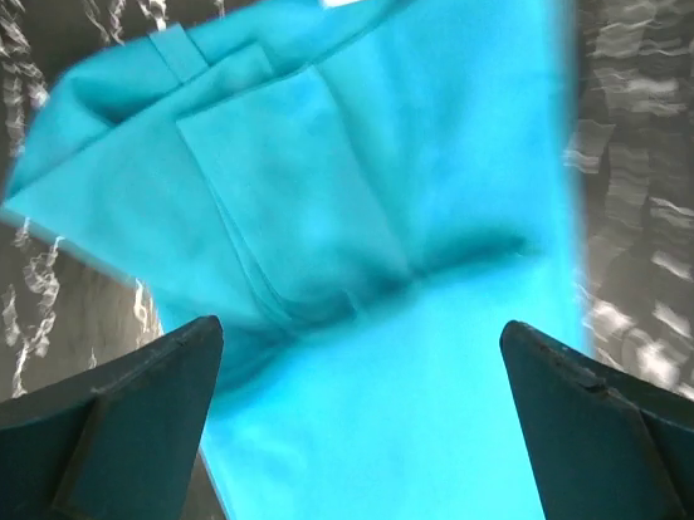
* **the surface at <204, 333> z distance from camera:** 13.6 centimetres.
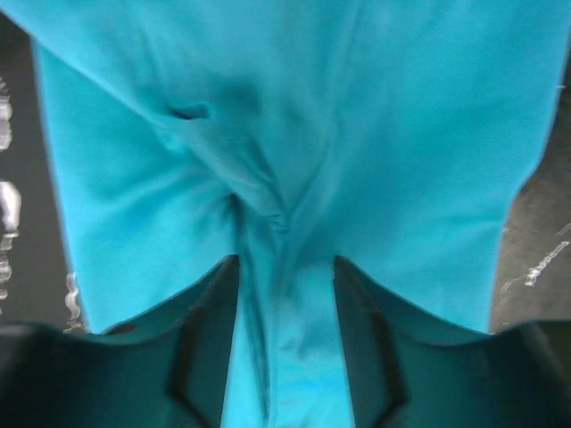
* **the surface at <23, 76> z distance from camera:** 16.2 centimetres.
